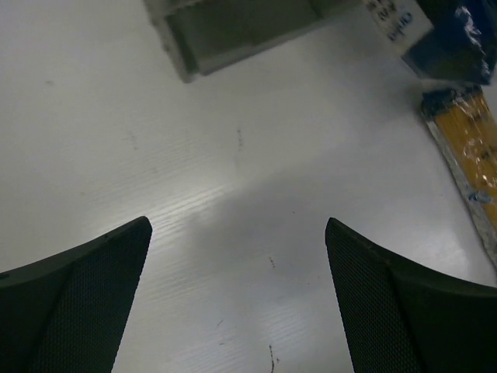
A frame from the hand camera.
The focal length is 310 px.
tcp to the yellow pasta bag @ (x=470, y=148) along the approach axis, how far 143mm
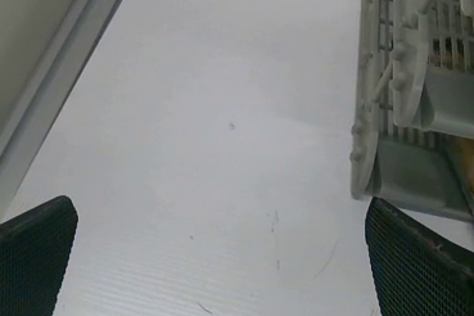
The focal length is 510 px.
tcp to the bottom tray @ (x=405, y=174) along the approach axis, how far 187mm
